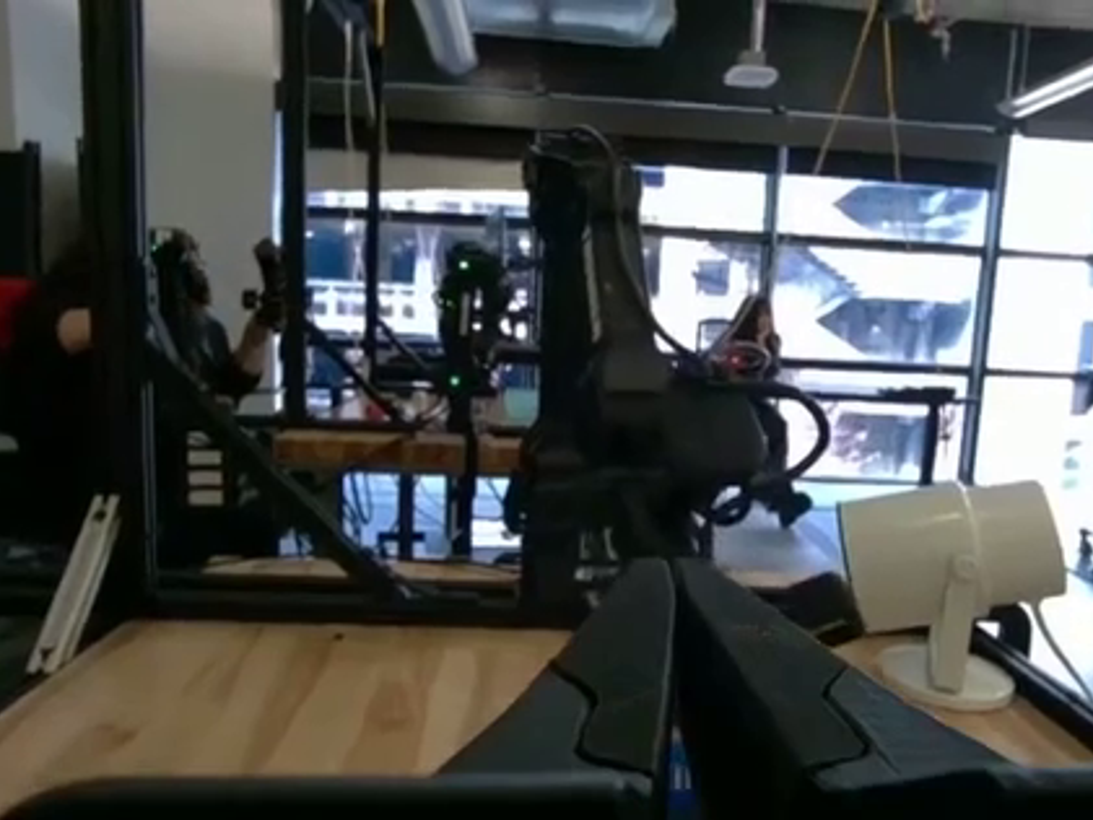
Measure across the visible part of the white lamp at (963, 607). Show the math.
Actual size: about 16.8 cm
Opposite edges: (941, 483), (981, 708)
Apparent size = sqrt((981 - 941)^2 + (708 - 483)^2) = 229 px
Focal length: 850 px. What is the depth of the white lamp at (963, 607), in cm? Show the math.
Depth = focal length * actual size / apparent size = 850 * 16.8 / 229 = 62.4 cm
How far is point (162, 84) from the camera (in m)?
3.298
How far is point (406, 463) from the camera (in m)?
1.723
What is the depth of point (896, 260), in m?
4.271
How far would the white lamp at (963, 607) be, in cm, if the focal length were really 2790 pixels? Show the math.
Depth = focal length * actual size / apparent size = 2790 * 16.8 / 229 = 204.7 cm
